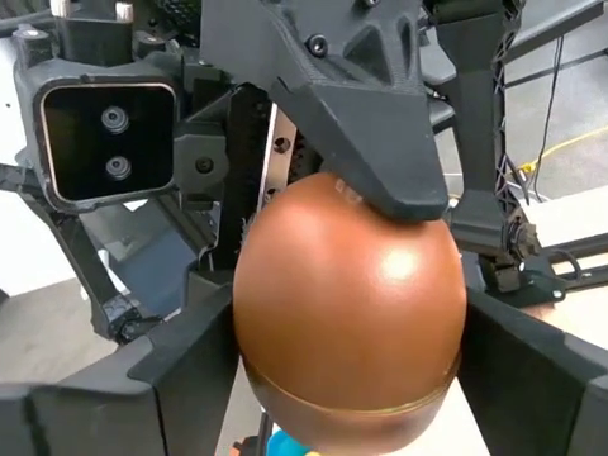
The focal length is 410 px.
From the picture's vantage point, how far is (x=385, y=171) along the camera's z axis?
2.94 inches

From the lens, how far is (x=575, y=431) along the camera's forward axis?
5.9 centimetres

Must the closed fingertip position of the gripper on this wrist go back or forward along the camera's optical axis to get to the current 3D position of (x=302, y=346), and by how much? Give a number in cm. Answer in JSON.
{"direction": "back", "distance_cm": 3.3}

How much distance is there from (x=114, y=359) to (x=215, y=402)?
0.03 metres

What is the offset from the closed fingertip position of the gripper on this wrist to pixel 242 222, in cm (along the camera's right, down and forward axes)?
(-3.6, -2.1, 5.5)

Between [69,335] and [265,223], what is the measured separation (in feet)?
9.94

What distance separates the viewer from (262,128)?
143 mm

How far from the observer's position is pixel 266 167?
0.14 m

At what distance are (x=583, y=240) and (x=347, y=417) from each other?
635mm

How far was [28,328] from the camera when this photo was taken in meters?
2.91

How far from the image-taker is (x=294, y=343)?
77mm

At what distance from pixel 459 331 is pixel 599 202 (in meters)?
0.70

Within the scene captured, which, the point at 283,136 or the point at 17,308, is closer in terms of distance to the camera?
the point at 283,136

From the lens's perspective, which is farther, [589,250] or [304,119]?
[589,250]

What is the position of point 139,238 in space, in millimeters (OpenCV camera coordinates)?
(-731, 48, 1828)

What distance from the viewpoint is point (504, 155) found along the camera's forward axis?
46.9 centimetres

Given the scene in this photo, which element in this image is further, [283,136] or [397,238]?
[283,136]

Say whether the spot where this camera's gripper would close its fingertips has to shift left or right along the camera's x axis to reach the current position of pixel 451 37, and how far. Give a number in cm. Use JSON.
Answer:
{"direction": "right", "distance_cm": 13.7}

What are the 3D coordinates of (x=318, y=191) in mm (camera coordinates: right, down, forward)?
(3, -7, 82)

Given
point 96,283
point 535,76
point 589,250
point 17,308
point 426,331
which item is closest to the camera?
point 426,331

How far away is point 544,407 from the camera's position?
65 mm

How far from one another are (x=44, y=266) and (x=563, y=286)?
3.58 meters

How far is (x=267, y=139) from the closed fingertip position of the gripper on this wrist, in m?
0.06

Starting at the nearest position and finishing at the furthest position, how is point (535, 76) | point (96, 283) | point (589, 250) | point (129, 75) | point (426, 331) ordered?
point (426, 331) → point (129, 75) → point (589, 250) → point (96, 283) → point (535, 76)

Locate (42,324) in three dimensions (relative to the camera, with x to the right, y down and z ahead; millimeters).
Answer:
(-1839, 681, 2869)

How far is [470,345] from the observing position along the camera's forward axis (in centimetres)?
8.7

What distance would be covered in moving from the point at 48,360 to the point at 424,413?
2994 mm
